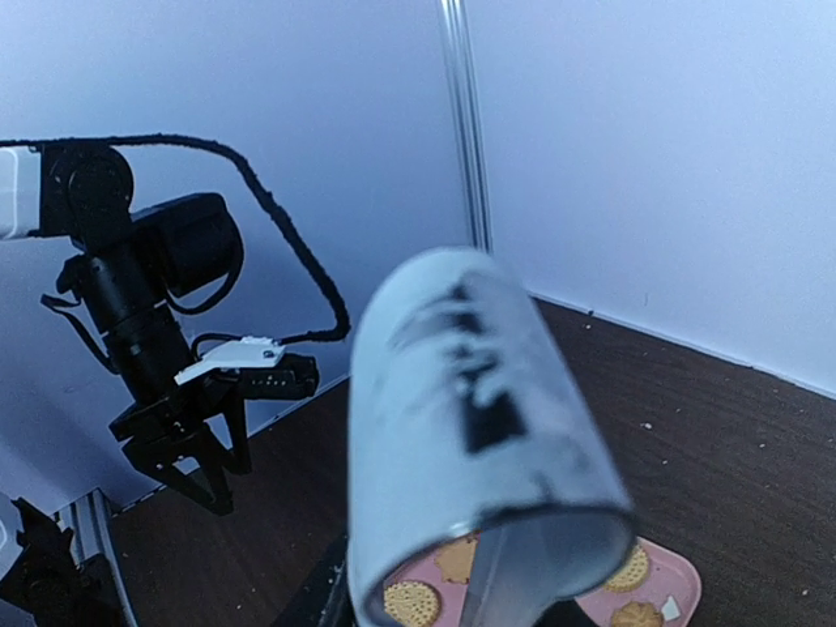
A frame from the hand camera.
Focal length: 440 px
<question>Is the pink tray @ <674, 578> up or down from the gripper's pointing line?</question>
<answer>down</answer>
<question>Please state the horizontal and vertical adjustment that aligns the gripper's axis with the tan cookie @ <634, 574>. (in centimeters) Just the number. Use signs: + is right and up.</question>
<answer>16.5, -21.9</answer>
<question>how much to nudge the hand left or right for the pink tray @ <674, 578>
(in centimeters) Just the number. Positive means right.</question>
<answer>20.2</answer>
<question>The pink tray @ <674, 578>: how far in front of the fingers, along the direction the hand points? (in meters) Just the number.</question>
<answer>0.104</answer>
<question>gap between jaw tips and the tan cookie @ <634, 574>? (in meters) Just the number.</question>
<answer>0.297</answer>
